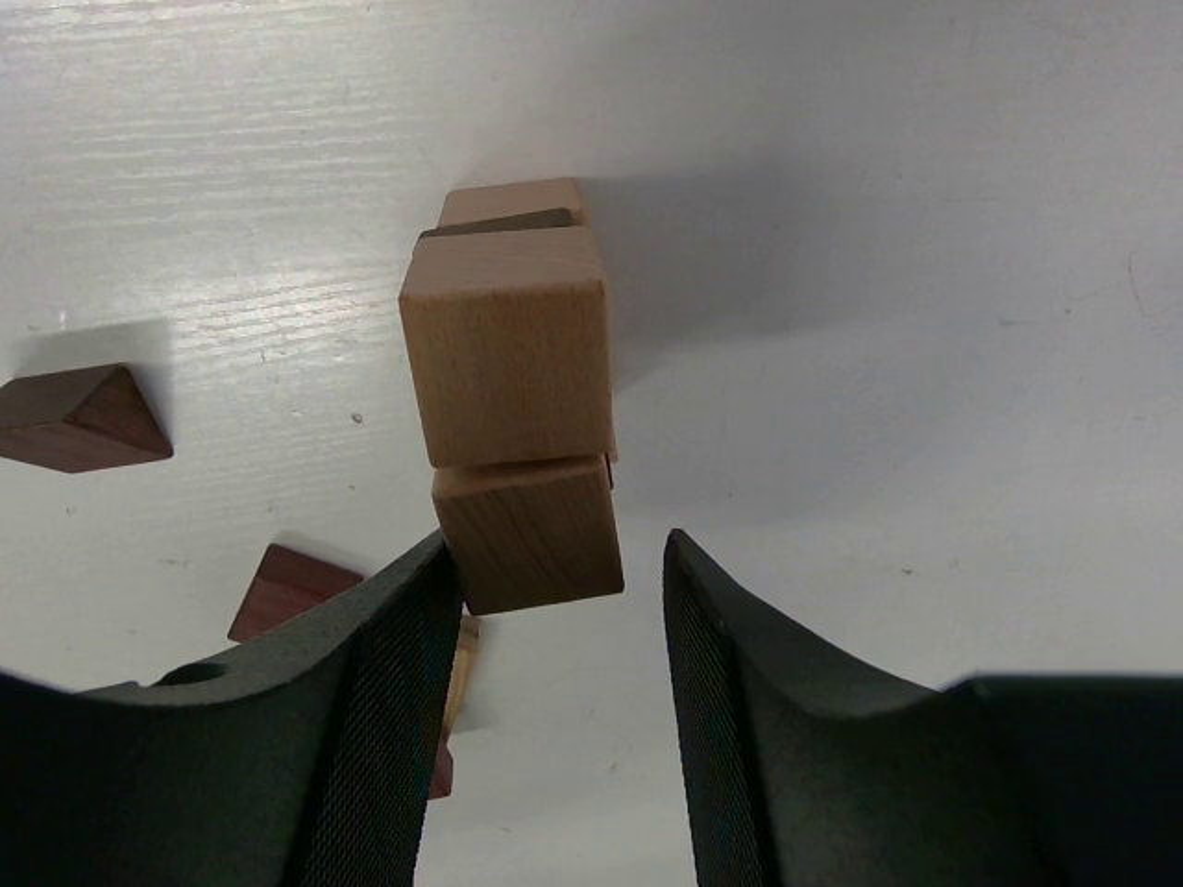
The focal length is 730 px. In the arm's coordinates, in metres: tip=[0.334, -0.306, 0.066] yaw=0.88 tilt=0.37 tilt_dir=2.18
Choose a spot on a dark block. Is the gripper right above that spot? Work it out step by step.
Dark block: at (76, 420)
Spot straight below the gripper: (560, 533)
Offset right in the picture ≈ -0.107 m
Offset up in the picture ≈ 0.014 m
Picture right, in the arm's axes = (cos(yaw), sin(yaw)) = (cos(0.88), sin(0.88)) = (0.637, 0.771)
Picture up, in the arm's axes = (-sin(yaw), cos(yaw)) = (-0.771, 0.637)
Move = offset right · picture right + offset up · picture up = -0.107 · (0.637, 0.771) + 0.014 · (-0.771, 0.637) = (-0.079, -0.074) m
Goal = tip + move = (0.334, -0.306) + (-0.079, -0.074) = (0.255, -0.380) m
Length of the move = √((-0.079)² + (-0.074)²) = 0.108 m
Lined up (within 0.02 m)? 0.108 ≥ 0.02, so no
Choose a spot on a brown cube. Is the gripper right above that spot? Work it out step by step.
Brown cube: at (527, 527)
Spot straight below the gripper: (560, 533)
Offset right in the picture ≈ -0.006 m
Offset up in the picture ≈ 0.017 m
Picture right, in the arm's axes = (cos(yaw), sin(yaw)) = (cos(0.88), sin(0.88)) = (0.637, 0.771)
Picture up, in the arm's axes = (-sin(yaw), cos(yaw)) = (-0.771, 0.637)
Move = offset right · picture right + offset up · picture up = -0.006 · (0.637, 0.771) + 0.017 · (-0.771, 0.637) = (-0.017, 0.006) m
Goal = tip + move = (0.334, -0.306) + (-0.017, 0.006) = (0.317, -0.300) m
Length of the move = √((-0.017)² + 0.006²) = 0.018 m
Lined up (within 0.02 m)? 0.018 < 0.02, so yes
